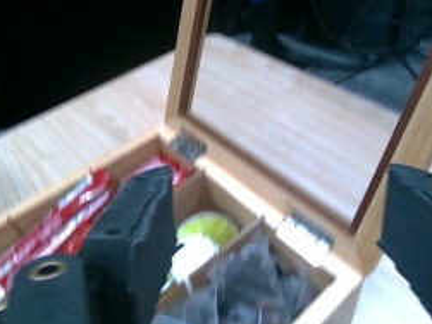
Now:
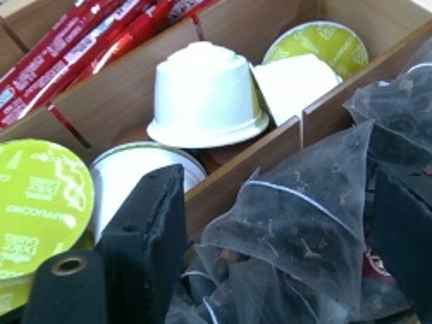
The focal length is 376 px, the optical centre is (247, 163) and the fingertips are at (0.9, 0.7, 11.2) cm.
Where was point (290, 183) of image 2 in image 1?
[180, 316]
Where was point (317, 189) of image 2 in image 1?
[194, 318]
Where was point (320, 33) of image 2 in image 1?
[207, 218]
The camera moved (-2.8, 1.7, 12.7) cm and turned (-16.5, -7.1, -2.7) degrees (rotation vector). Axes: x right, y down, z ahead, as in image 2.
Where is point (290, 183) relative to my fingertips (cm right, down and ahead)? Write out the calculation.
In image 1: (180, 316)
Lens distortion: small
With the camera's turn undone = (180, 316) rotated by (16.5, 7.1, 2.7) degrees = (226, 197)
Disparity in x = 226 - 290 = -64 px
Pixels from centre = 226 - 247 = -21 px
Depth = (focal length * move right - pixels from centre * move ahead) / disparity = (376 * (-2.8) - (-21) * 12.7) / (-64) = (-1052.8 - (-266.7)) / (-64) = -786.1 / (-64) = 12.3 cm
Right of the camera = (x - centre x) * depth / focal length = (290 - 247) * 12.3 / 376 = 1.4 cm
Down from the camera = (y - centre y) * depth / focal length = (183 - 163) * 12.3 / 376 = 0.7 cm
Offset = (right, down, depth) - fingertips = (1.4, 0.7, 12.3) - (0.9, 0.7, 11.2) = (0.5, 0.0, 1.1) cm
Would the fingertips close on that exact spot? maybe
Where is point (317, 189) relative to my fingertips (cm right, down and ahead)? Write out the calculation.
In image 1: (194, 318)
Lens distortion: small
With the camera's turn undone = (194, 318) rotated by (16.5, 7.1, 2.7) degrees = (239, 200)
Disparity in x = 239 - 317 = -78 px
Pixels from centre = 239 - 247 = -8 px
Depth = (focal length * move right - pixels from centre * move ahead) / disparity = (376 * (-2.8) - (-8) * 12.7) / (-78) = (-1052.8 - (-101.6)) / (-78) = -951.2 / (-78) = 12.2 cm
Right of the camera = (x - centre x) * depth / focal length = (317 - 247) * 12.2 / 376 = 2.3 cm
Down from the camera = (y - centre y) * depth / focal length = (189 - 163) * 12.2 / 376 = 0.8 cm
Offset = (right, down, depth) - fingertips = (2.3, 0.8, 12.2) - (0.9, 0.7, 11.2) = (1.4, 0.1, 1.0) cm
Would the fingertips close on that exact spot? maybe
